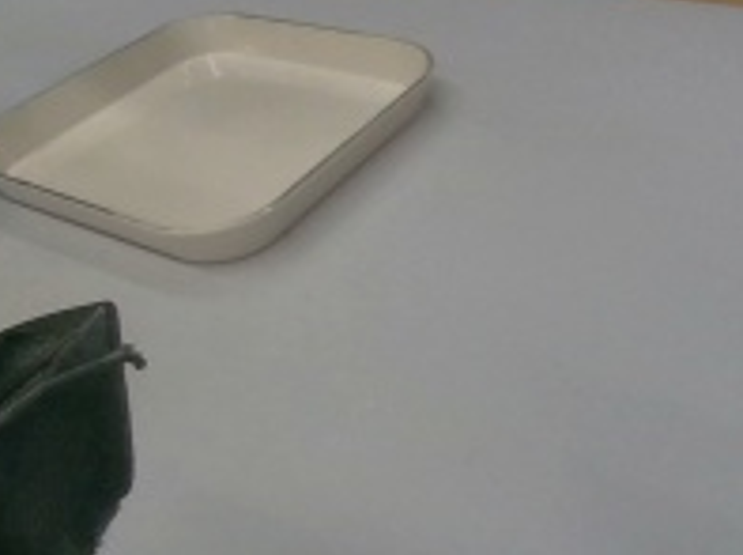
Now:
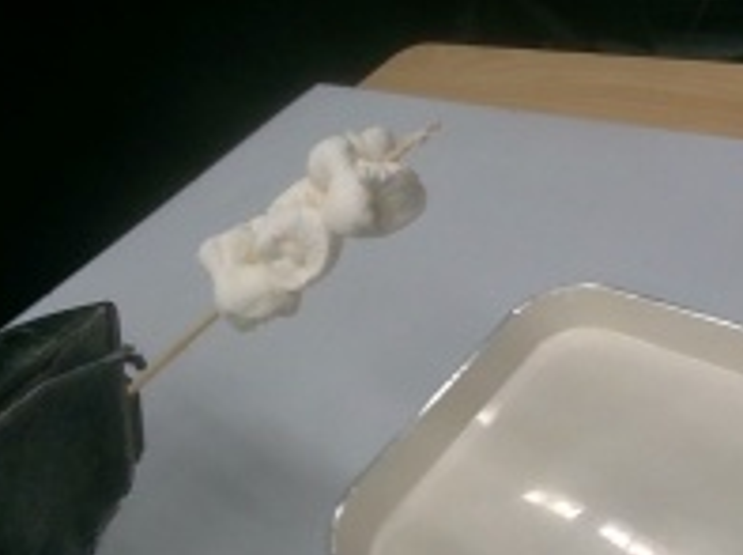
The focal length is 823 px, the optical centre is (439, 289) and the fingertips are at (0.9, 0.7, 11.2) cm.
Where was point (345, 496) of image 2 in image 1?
out of view
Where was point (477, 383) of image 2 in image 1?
[124, 69]
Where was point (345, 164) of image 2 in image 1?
out of view
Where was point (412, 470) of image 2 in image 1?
[59, 119]
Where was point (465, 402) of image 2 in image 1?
[113, 82]
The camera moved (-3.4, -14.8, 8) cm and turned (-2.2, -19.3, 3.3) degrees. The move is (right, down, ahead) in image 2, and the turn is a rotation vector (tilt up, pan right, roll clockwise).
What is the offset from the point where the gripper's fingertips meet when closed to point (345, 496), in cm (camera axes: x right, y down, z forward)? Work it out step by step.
Same point in image 1: out of view, so can't triangulate
Estimated depth: about 29.1 cm
Right of the camera = (x - centre x) * depth / focal length = (345 - 439) * 29.1 / 823 = -3.3 cm
Down from the camera = (y - centre y) * depth / focal length = (496 - 289) * 29.1 / 823 = 7.3 cm
Offset = (right, down, depth) - fingertips = (-3.3, 7.3, 29.1) - (0.9, 0.7, 11.2) = (-4.2, 6.6, 17.9) cm
Between the fingers? no
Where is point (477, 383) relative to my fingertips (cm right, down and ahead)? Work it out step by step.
Same point in image 1: (124, 69)
Lens distortion: small
Corrected for the turn = (124, 69) rotated by (2.2, 19.3, -3.3) degrees = (402, 61)
Shift in y = 61 - 383 = -322 px
Pixels from centre = 61 - 289 = -228 px
Depth = (focal length * move down - pixels from centre * move ahead) / shift = (823 * (-14.8) - (-228) * 8) / (-322) = (-12180.4 - (-1824)) / (-322) = -10356.4 / (-322) = 32.2 cm
Right of the camera = (x - centre x) * depth / focal length = (477 - 439) * 32.2 / 823 = 1.5 cm
Down from the camera = (y - centre y) * depth / focal length = (383 - 289) * 32.2 / 823 = 3.7 cm
Offset = (right, down, depth) - fingertips = (1.5, 3.7, 32.2) - (0.9, 0.7, 11.2) = (0.6, 3.0, 21.0) cm
Between the fingers? no
